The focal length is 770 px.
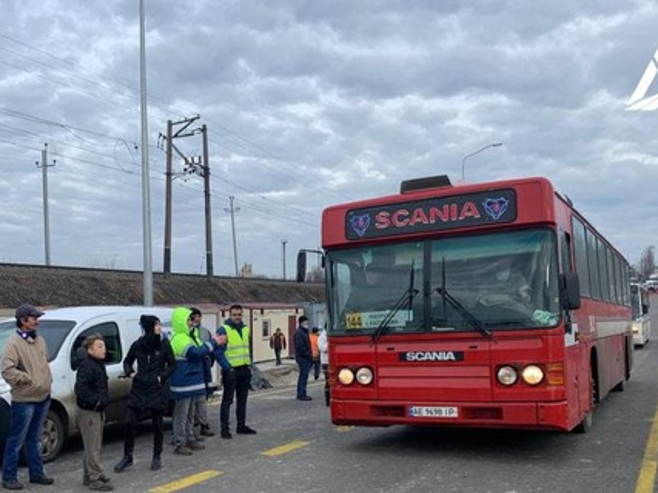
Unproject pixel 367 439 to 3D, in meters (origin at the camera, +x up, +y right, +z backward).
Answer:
(-2.43, 0.48, -9.78)

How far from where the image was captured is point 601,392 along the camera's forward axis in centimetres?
1112

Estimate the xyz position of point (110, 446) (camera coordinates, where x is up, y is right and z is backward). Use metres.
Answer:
(-2.57, -2.81, -9.79)

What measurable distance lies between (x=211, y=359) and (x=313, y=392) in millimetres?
7823

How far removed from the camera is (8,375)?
282 inches

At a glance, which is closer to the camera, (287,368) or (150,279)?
(150,279)

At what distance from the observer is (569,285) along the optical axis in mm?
7906

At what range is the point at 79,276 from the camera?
3700cm

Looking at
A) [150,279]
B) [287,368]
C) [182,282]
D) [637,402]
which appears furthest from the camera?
[182,282]

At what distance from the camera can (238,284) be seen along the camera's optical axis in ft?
166

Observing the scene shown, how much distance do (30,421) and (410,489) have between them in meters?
3.74

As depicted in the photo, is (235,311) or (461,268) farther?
(235,311)

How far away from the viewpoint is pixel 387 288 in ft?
27.9

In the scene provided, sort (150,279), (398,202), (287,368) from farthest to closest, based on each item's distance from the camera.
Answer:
(287,368) → (150,279) → (398,202)

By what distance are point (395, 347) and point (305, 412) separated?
5237mm

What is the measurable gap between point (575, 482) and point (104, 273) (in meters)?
36.2

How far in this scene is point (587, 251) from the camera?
11.1 m

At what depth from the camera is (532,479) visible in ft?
24.3

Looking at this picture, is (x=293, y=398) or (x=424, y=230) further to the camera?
(x=293, y=398)

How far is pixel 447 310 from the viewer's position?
813 cm

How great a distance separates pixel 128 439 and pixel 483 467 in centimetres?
366

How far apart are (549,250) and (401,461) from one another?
8.87 feet

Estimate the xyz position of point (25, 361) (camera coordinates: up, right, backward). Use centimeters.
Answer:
(-111, -294, -733)
